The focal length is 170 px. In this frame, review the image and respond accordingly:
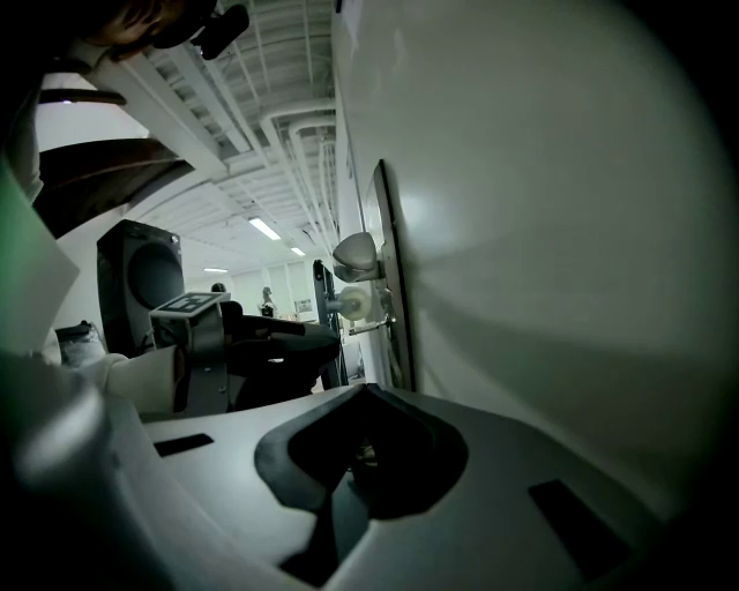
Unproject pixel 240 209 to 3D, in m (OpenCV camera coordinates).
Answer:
(-2.013, -1.422, 2.245)

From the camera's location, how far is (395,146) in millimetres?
135

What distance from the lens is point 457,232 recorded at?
0.302 feet

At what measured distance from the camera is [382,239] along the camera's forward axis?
19.4 centimetres

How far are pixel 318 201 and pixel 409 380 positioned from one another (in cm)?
263.2

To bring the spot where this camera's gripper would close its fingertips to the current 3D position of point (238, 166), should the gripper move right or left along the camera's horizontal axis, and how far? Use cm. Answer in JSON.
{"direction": "left", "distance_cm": 122.6}

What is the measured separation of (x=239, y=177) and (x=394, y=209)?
2.045 metres

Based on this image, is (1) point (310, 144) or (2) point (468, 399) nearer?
(2) point (468, 399)

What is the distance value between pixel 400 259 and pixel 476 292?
11.1 centimetres

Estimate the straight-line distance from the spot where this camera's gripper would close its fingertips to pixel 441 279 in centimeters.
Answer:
9.1

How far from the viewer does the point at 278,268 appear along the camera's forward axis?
5.273 metres

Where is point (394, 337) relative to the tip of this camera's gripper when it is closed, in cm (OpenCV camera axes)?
(4.1, -0.4, 11.1)

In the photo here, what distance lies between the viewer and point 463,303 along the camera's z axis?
9.9cm

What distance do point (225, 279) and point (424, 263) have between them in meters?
6.590

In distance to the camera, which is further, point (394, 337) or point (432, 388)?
point (394, 337)

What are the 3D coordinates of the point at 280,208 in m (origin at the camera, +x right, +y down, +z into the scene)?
(-1.497, -1.551, 2.620)

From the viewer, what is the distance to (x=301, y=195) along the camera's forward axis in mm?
1928

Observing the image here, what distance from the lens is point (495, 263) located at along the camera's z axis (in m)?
0.070

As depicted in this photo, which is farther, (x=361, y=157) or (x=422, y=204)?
(x=361, y=157)

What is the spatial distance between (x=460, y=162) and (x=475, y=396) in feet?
0.459

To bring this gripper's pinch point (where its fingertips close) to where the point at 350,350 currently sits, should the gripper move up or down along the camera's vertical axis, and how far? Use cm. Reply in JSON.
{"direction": "down", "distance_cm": 66.7}

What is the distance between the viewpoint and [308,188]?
1.816 metres

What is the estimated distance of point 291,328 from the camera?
0.560ft

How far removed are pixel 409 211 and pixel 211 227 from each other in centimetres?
367.2

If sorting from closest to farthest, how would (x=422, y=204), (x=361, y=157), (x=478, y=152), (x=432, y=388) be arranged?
1. (x=478, y=152)
2. (x=422, y=204)
3. (x=432, y=388)
4. (x=361, y=157)

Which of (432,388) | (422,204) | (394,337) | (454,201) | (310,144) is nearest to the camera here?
(454,201)

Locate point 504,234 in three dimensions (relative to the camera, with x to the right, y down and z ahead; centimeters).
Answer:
(5.9, -2.8, 6.2)
